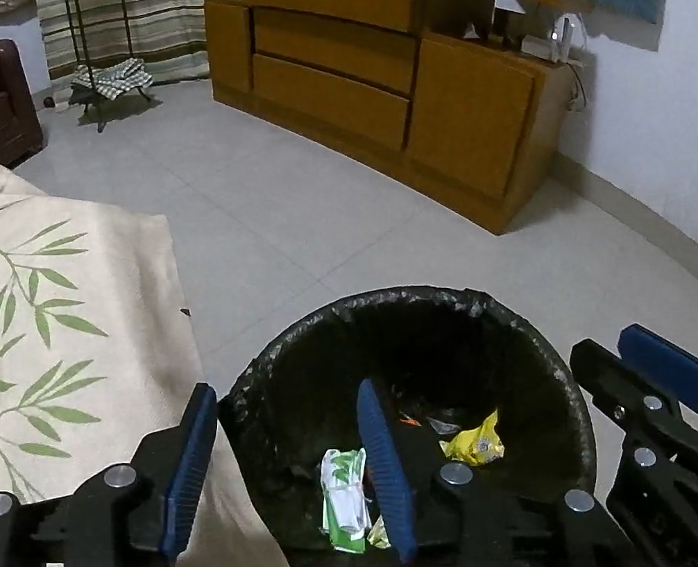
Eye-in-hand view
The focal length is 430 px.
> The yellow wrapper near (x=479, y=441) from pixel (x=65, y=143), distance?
Around 191 centimeters, point to point.
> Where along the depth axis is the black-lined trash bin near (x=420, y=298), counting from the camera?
It's about 32 centimeters away.
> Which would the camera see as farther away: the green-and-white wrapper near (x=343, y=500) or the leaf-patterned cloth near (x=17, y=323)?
Farther: the green-and-white wrapper
